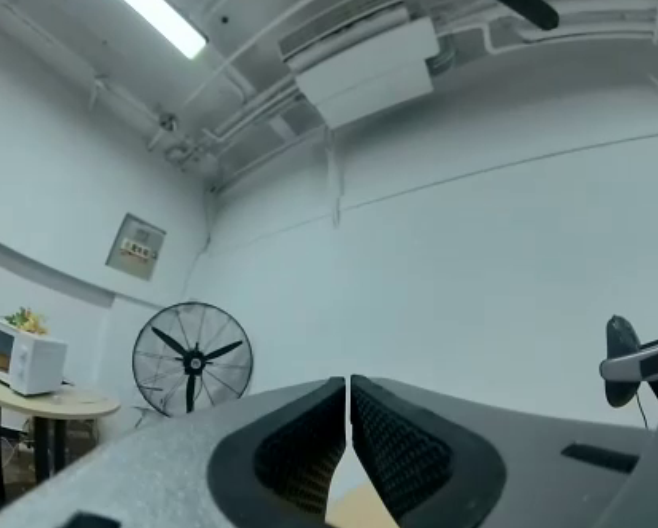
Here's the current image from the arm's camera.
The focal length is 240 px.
- Estimate how far from the lens the spot located at [193, 359] is. Tell me briefly.
- Approximately 132 centimeters.
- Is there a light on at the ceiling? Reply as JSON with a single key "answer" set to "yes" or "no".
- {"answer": "yes"}
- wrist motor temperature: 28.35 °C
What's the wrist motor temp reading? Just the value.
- 28.35 °C
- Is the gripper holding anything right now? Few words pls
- Nothing, it's empty
- Need the farther of the point at [391, 69] and the point at [295, 227] from the camera. Tell me briefly.
- The point at [295, 227], I'd say.
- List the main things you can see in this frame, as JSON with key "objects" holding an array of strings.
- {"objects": ["black fan", "white microwave-like box", "round table", "flowers", "ceiling light", "ceiling pipes", "white ceiling-mounted unit", "wall panel", "gripper fingers"]}
- Distance of the point at [255, 176] from the lens? Tell me briefly.
- Estimated at 247 centimeters.
